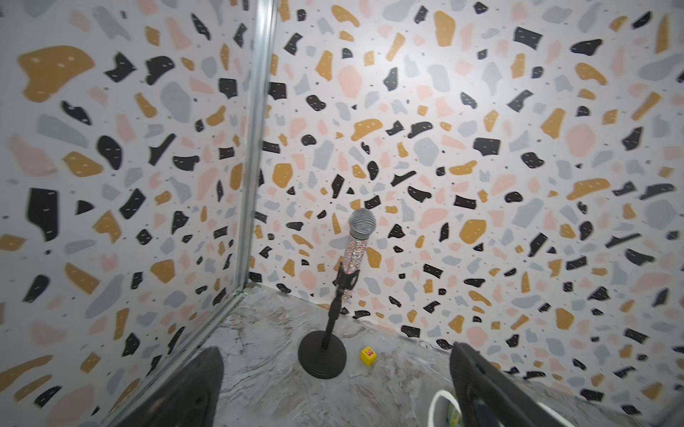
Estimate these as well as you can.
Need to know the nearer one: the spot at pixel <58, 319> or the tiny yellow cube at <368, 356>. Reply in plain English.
The spot at pixel <58, 319> is nearer the lens.
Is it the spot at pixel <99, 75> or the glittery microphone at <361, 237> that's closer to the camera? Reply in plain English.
Should be the spot at pixel <99, 75>.
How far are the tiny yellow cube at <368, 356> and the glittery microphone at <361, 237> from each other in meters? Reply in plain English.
approx 0.298 m
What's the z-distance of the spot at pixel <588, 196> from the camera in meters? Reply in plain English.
Roughly 0.517 m from the viewpoint.
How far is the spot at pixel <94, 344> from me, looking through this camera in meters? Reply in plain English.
I'd say 0.359 m.
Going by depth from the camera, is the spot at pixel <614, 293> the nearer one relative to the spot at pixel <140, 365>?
no
